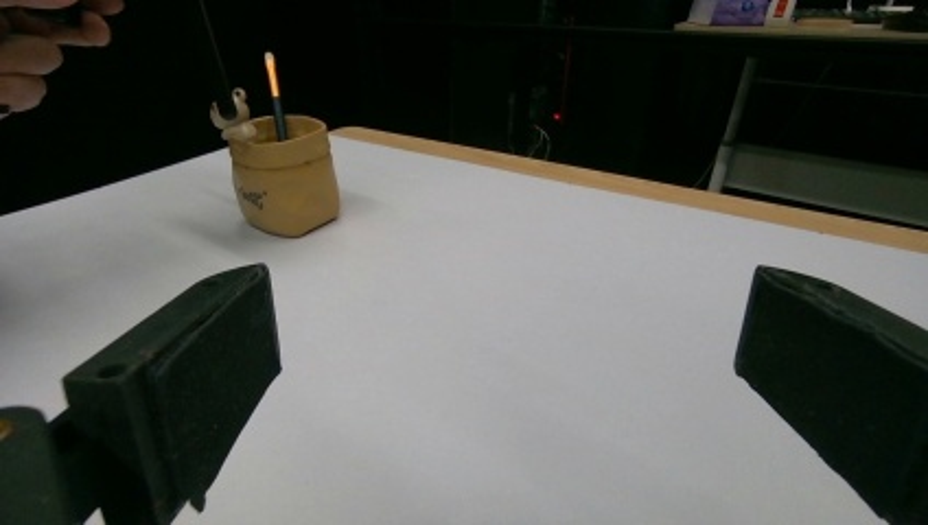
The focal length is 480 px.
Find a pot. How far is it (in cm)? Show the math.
Location: (285, 173)
Edge pixels: (236, 185), (333, 167)
Apparent size = sqrt((333 - 236)^2 + (185 - 167)^2) = 99 px
Actual size: about 7.5 cm
Depth = focal length * actual size / apparent size = 480 * 7.5 / 99 = 36.4 cm
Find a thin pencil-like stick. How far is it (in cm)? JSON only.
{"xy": [272, 92], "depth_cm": 37.2}
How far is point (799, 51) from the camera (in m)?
0.879
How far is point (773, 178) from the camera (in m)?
1.468
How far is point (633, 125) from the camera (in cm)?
158.7
